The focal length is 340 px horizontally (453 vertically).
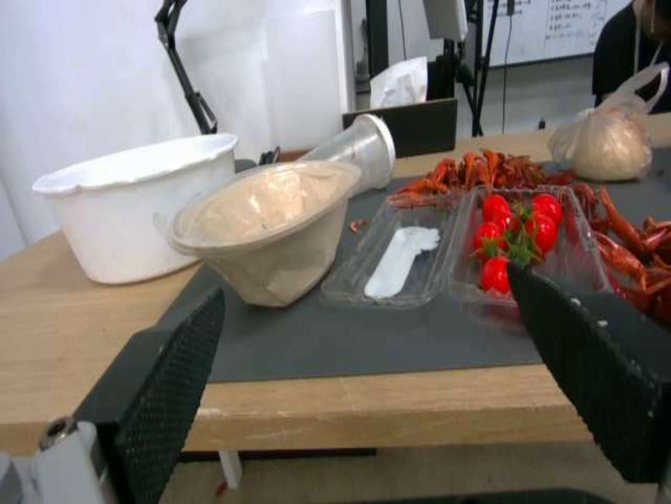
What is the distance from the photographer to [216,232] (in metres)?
0.314

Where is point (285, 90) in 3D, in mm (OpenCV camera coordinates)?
(-113, -276, 750)

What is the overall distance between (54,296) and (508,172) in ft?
1.841

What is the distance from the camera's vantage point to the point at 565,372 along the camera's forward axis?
9.0 cm

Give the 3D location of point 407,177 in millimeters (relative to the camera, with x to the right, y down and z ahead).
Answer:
(118, -100, 573)

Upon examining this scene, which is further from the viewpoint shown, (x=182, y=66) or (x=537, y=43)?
(x=537, y=43)

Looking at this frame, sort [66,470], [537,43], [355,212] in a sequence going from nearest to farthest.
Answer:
1. [66,470]
2. [355,212]
3. [537,43]

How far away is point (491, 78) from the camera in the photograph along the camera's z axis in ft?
8.139

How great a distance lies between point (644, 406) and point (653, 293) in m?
0.207

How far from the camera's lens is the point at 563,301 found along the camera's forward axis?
0.089 m

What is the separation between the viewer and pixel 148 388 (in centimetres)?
7.8

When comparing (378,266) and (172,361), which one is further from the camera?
(378,266)

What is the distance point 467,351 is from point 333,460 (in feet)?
3.233

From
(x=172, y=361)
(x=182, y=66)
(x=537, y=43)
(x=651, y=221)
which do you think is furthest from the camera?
(x=537, y=43)

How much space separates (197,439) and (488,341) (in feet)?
0.648

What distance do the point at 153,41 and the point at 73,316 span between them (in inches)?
24.00

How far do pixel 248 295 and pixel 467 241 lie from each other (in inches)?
7.54

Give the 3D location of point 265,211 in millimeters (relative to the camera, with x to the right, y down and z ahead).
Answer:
(-76, -36, 364)

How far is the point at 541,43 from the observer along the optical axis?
2.253 meters

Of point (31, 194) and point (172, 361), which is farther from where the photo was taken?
point (31, 194)

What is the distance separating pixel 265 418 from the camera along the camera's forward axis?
0.685ft

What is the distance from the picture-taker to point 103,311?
34.8cm

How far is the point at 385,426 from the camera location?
19.7 cm
